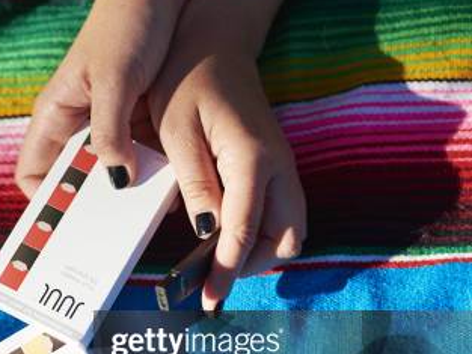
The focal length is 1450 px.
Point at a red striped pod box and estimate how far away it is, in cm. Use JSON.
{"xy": [77, 240], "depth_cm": 55.4}
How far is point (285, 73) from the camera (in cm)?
57.8
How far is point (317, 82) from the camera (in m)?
0.577
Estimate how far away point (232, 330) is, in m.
0.566
